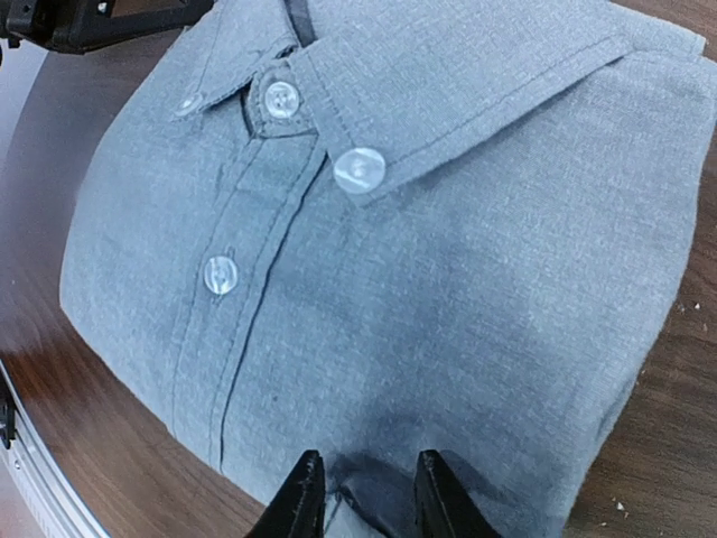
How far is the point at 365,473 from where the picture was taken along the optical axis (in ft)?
0.304

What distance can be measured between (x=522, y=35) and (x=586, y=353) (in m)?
0.084

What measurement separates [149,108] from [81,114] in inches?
7.33

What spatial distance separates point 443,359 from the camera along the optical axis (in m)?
0.091

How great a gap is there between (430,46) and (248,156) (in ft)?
0.214

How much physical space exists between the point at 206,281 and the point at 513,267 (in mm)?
90

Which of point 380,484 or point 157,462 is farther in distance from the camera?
point 157,462

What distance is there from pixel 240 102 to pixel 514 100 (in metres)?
0.088

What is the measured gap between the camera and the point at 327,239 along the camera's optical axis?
10.1 centimetres

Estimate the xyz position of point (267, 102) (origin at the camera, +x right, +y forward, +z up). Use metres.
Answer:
(-0.030, 0.109, 0.051)

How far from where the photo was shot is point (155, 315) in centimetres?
12.3

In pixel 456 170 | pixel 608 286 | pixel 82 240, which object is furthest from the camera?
pixel 82 240

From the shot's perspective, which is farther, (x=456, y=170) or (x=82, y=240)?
(x=82, y=240)

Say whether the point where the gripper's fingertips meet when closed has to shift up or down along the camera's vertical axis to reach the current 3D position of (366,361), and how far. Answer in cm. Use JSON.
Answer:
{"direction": "up", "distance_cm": 3.0}

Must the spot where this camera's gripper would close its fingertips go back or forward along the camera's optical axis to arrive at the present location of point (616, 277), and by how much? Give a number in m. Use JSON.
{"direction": "back", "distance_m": 0.019}

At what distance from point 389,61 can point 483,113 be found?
0.093 feet

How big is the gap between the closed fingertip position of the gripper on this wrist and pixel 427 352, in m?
0.036

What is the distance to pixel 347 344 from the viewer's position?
0.096m

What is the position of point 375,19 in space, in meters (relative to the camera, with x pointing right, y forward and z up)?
(0.003, 0.089, 0.068)

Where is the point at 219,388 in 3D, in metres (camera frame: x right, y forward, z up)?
(-0.045, 0.108, -0.038)

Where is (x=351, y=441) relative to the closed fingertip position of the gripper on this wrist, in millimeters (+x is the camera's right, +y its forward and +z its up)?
(-5, 3, 8)

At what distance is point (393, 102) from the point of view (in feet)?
0.299

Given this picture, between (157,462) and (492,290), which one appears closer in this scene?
(492,290)

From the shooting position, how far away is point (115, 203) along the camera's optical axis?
0.142m

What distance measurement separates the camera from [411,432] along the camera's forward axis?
91mm

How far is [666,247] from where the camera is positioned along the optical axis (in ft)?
0.221

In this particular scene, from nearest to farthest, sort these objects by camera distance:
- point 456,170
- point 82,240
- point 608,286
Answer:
1. point 608,286
2. point 456,170
3. point 82,240
